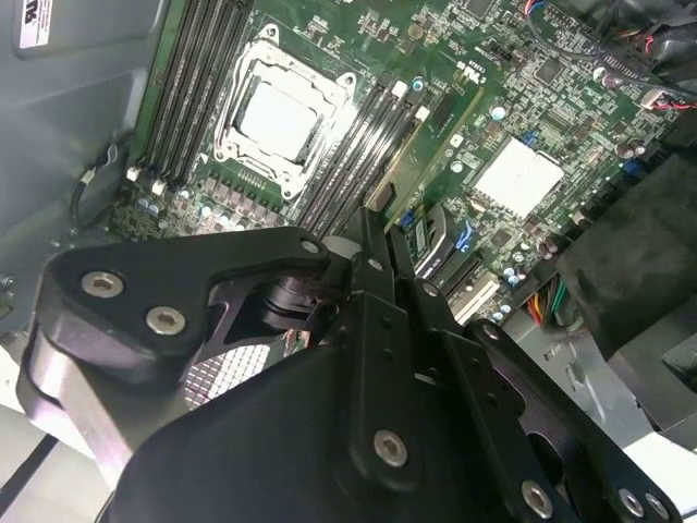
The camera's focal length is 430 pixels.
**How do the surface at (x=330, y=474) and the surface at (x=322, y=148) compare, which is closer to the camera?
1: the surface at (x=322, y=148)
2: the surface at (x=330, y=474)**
2

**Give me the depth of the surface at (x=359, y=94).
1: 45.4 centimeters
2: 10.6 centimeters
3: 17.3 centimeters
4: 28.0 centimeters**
4

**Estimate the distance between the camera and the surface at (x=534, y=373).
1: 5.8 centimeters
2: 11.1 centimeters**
2

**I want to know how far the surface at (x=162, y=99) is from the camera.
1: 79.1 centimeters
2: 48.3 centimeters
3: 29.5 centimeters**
3

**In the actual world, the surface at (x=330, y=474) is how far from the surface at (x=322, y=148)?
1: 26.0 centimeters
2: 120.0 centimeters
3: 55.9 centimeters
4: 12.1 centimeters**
1

